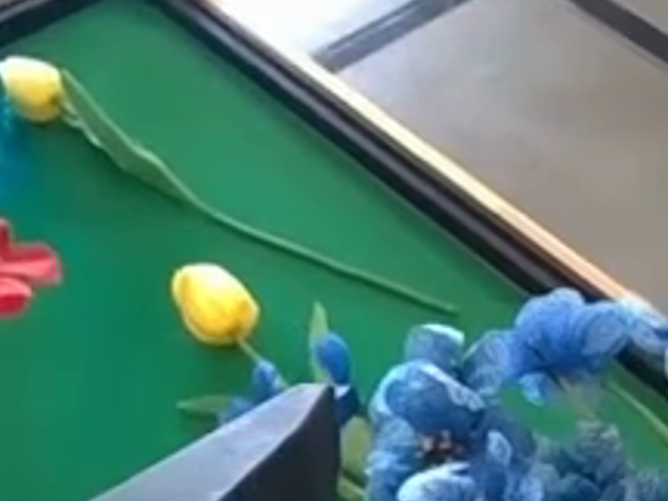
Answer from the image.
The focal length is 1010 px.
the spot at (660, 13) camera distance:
198.4 centimetres
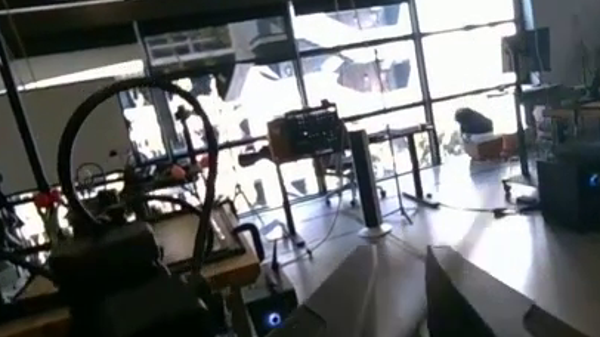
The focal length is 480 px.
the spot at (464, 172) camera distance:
482.2 centimetres
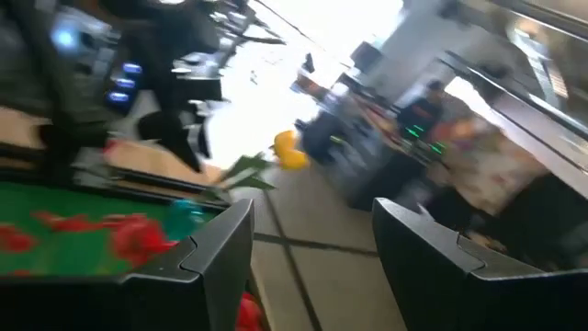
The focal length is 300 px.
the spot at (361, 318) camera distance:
212.1 centimetres
